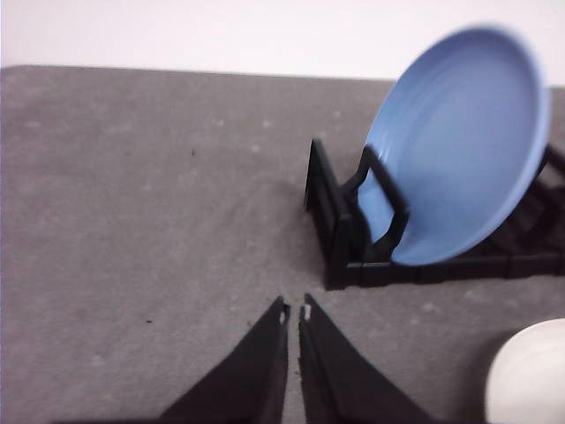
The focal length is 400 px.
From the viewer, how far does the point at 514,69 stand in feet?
0.915

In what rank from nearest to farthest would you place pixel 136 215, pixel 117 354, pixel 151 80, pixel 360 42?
1. pixel 117 354
2. pixel 136 215
3. pixel 151 80
4. pixel 360 42

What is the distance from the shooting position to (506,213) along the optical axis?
252mm

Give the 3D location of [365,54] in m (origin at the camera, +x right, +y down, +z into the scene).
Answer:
(0.127, -0.280, 0.719)

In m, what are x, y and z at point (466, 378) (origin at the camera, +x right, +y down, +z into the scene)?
(0.120, 0.116, 0.279)

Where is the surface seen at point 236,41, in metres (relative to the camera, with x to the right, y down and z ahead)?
(-0.098, -0.290, 0.686)

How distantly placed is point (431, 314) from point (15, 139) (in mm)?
509

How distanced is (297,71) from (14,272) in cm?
55.3

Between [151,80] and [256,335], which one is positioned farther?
[151,80]

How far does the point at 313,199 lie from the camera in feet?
1.299

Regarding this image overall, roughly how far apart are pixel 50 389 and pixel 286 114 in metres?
0.452

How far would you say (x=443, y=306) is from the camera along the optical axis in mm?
329

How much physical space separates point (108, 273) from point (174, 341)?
0.093m

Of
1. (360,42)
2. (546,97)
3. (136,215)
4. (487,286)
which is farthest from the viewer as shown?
(360,42)

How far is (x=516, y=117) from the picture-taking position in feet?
0.881

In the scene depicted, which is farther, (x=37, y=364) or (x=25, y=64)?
(x=25, y=64)

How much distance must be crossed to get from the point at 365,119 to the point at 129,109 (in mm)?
344

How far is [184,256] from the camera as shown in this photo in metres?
0.355

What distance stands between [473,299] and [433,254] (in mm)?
72

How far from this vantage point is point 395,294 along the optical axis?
0.337 m

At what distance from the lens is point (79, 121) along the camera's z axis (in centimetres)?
53.7

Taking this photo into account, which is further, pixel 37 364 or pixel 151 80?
pixel 151 80

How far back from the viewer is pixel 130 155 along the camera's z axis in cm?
47.8
